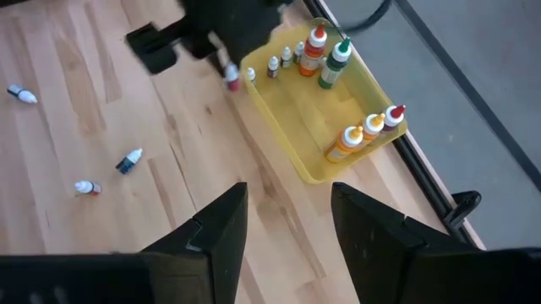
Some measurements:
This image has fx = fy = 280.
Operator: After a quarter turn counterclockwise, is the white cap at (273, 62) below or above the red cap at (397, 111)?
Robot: below
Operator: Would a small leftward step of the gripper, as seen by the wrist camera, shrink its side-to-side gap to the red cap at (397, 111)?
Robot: no
